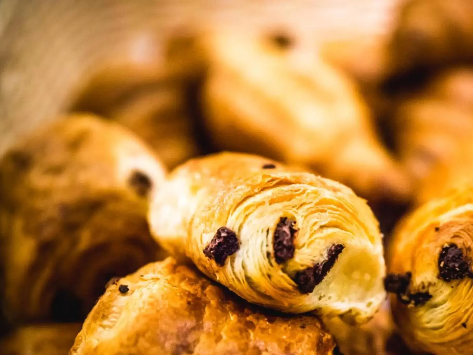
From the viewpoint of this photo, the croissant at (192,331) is 0.216 m away.
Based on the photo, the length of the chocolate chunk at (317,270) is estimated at 0.017 m.
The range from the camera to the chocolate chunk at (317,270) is 0.210 m.
